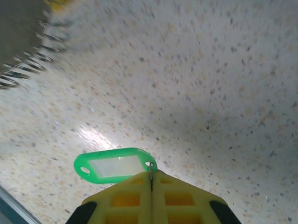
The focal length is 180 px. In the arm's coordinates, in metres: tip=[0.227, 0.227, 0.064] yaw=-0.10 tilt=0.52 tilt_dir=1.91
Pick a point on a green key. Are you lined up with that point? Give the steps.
Green key: pixel (114, 166)
Going straight down, the gripper lands at: (168, 157)
Offset right in the picture ≈ -0.022 m
Offset up in the picture ≈ 0.007 m (as if seen from straight overhead; perspective puts the point's pixel below the landing spot)
Picture right, in the arm's axes = (cos(yaw), sin(yaw)) = (cos(-0.10), sin(-0.10)) = (0.995, -0.100)
Picture up, in the arm's axes = (-sin(yaw), cos(yaw)) = (0.100, 0.995)
Move = offset right · picture right + offset up · picture up = -0.022 · (0.995, -0.100) + 0.007 · (0.100, 0.995) = (-0.021, 0.009) m
New position = tip + move = (0.227, 0.227) + (-0.021, 0.009) = (0.206, 0.236) m
Distance to move = √((-0.021)² + 0.009²) = 0.023 m
Lined up (within 0.02 m)? 0.023 ≥ 0.02, so no
